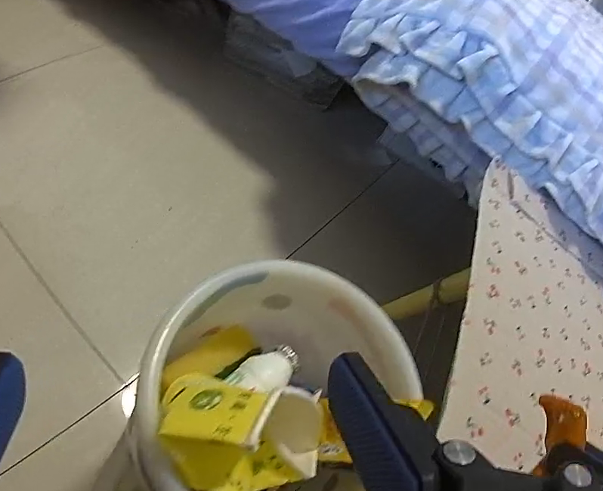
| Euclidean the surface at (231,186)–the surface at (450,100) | 387 millimeters |
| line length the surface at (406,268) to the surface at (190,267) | 392 millimeters |
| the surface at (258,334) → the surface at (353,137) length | 697 millimeters |
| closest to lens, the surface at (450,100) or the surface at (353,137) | the surface at (450,100) |
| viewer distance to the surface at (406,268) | 822 millimeters |
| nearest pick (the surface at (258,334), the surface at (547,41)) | the surface at (258,334) |
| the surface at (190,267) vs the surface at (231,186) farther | the surface at (231,186) |
